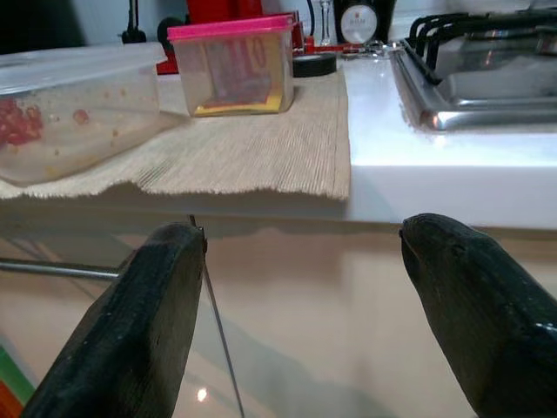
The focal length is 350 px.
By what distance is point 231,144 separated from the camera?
0.23 m

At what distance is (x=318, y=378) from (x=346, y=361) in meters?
0.04

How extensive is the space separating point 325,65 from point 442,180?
28.6 cm

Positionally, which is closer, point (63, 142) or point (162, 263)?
point (162, 263)

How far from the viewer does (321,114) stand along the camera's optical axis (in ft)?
0.88

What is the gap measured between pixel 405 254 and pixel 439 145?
119 mm

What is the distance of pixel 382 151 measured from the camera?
0.651 ft

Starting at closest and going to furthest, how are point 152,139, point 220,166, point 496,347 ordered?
point 496,347 → point 220,166 → point 152,139

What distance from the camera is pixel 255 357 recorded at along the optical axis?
1.047 ft

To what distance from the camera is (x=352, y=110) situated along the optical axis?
0.28 m

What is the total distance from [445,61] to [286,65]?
17.8cm

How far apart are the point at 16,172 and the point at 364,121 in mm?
222

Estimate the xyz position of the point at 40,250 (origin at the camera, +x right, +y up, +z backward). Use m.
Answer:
(-0.205, -0.041, -0.307)

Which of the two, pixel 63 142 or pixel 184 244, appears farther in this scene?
pixel 63 142

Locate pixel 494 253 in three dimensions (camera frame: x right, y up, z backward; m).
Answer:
(0.043, -0.010, -0.070)

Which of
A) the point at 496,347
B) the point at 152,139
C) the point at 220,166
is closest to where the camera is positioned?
the point at 496,347

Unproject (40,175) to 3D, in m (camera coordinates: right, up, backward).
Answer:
(-0.140, 0.017, -0.209)

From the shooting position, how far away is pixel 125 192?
0.21m

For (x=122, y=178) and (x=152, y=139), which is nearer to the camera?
(x=122, y=178)

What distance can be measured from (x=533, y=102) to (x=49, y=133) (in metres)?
0.28

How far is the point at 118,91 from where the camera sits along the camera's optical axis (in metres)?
0.23

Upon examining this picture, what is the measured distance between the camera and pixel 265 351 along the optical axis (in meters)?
0.31

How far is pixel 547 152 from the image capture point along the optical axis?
0.18m
